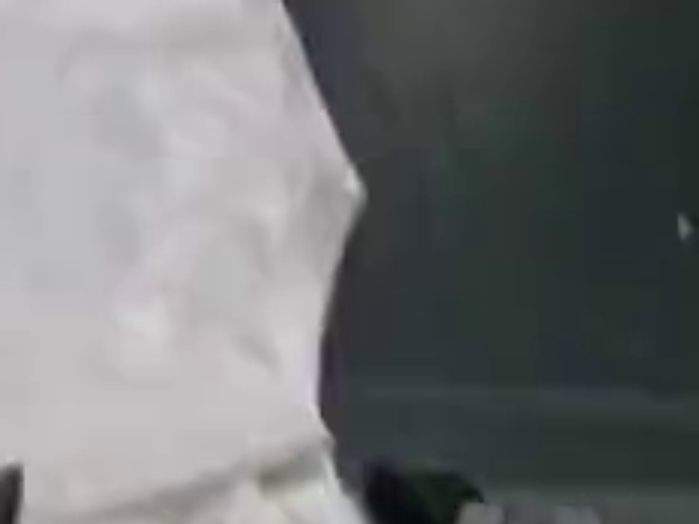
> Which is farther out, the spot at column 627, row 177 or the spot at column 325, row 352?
The spot at column 627, row 177.
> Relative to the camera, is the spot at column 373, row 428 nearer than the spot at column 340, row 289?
Yep.
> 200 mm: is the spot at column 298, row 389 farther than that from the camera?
Yep.
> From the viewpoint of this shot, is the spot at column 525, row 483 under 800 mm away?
Yep.
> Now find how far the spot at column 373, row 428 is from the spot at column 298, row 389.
31 mm.
